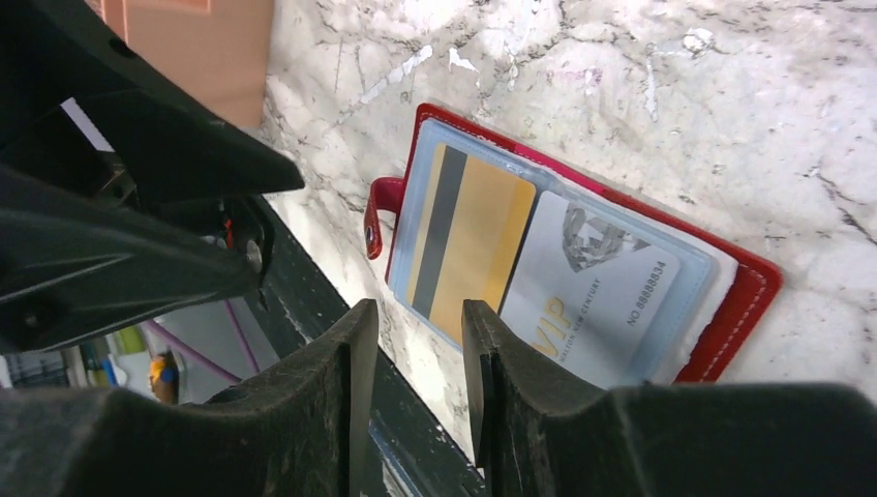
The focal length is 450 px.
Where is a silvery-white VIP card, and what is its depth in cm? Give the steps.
Pixel: (592, 280)
Edge pixels: (520, 258), (647, 326)
Span in pixels = √((647 − 520)² + (326 − 258)²) = 144 px
Physical span ≈ 5.3 cm
Distance = focal length × physical span ÷ span in pixels = 450 × 5.3 ÷ 144 = 16.6 cm
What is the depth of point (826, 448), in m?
0.031
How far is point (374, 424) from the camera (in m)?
0.309
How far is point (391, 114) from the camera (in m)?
0.237
